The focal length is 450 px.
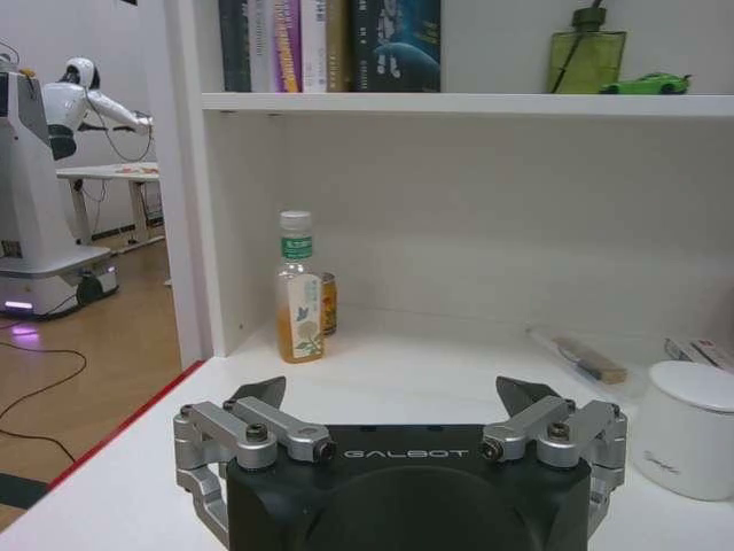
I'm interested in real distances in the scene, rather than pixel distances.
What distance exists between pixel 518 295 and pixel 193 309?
0.626m

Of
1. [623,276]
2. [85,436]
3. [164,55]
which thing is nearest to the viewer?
[623,276]

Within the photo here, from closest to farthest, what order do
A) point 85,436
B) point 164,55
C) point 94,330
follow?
point 164,55, point 85,436, point 94,330

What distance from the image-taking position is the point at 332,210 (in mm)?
774

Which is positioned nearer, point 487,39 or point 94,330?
point 487,39

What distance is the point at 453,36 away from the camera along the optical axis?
0.648 metres

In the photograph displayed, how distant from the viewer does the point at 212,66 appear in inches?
21.12

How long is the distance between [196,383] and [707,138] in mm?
757

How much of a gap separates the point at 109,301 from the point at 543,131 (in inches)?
112.25

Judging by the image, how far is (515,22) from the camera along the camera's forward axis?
626 millimetres

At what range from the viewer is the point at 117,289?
2971 millimetres

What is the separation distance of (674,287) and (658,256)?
0.056m

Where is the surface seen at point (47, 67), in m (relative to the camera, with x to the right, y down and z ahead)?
(-2.552, -1.685, 3.531)

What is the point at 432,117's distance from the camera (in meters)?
0.671

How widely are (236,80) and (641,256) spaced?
0.631 meters

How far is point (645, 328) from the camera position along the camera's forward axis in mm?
711

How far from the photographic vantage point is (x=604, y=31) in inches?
22.73

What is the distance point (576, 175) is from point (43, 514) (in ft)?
2.423

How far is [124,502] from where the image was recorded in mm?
383

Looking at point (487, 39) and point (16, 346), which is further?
point (16, 346)

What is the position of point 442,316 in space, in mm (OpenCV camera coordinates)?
(124, 62, 776)

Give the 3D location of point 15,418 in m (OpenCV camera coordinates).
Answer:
(-1.335, 0.521, 1.677)
